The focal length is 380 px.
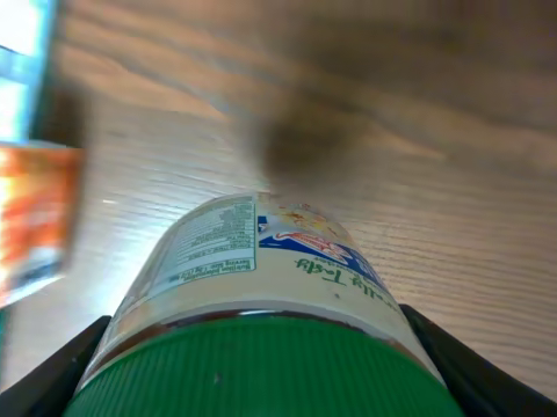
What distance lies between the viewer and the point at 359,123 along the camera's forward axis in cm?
18.2

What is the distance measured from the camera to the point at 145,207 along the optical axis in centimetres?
18.9

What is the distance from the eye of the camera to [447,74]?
17.8 centimetres

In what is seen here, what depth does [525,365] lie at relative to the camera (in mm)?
203

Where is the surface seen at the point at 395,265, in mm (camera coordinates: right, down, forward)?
(58, 29, 194)

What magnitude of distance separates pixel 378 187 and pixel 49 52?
0.175m

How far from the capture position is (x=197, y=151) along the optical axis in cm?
18.4

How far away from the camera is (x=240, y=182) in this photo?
0.187m

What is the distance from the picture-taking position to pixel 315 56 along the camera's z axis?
0.579 ft

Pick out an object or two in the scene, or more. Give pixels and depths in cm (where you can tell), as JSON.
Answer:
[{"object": "jar", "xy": [254, 261], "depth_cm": 7.8}, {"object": "green lid", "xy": [263, 368]}]

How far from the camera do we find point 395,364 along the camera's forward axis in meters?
0.062

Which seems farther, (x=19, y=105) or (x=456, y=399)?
(x=19, y=105)

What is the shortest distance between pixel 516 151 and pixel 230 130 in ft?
0.444

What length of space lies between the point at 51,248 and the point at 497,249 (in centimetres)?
22.4

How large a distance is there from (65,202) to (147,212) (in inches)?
1.66

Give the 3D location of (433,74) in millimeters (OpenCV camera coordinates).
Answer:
(71, -62, 178)

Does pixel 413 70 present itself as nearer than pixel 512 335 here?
Yes

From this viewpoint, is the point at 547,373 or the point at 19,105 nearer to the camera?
the point at 19,105
